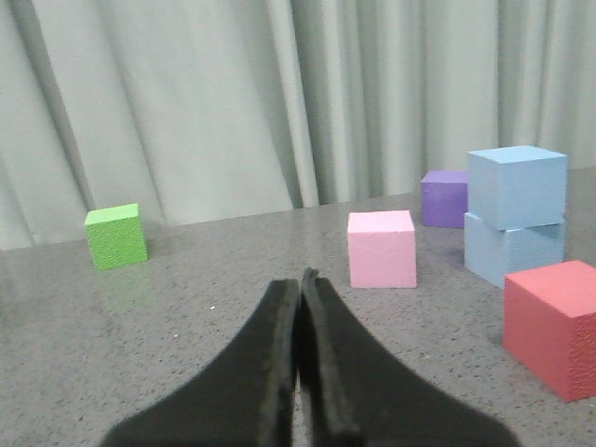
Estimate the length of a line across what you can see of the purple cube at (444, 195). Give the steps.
True span ≈ 7.5 cm
Edge pixels: (444, 170), (444, 226)
Span in the image = 226 - 170 = 56 px
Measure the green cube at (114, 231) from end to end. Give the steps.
True span ≈ 7.5 cm
Edge pixels: (110, 208), (121, 265)
Span in the image = √((121 - 110)² + (265 - 208)²) = 58 px
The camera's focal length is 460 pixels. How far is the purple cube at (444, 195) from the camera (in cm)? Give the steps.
Depth = focal length · true span / span in the image = 460 · 7.5 / 56 = 61.6 cm
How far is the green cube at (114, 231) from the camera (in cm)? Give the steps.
Depth = focal length · true span / span in the image = 460 · 7.5 / 58 = 59.5 cm
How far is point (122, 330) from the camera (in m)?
0.42
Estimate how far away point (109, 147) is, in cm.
63.6
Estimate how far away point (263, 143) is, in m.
0.69
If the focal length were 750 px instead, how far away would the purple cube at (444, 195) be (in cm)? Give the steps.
Depth = focal length · true span / span in the image = 750 · 7.5 / 56 = 100.4 cm
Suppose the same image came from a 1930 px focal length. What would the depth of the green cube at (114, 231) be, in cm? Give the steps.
Depth = focal length · true span / span in the image = 1930 · 7.5 / 58 = 249.6 cm
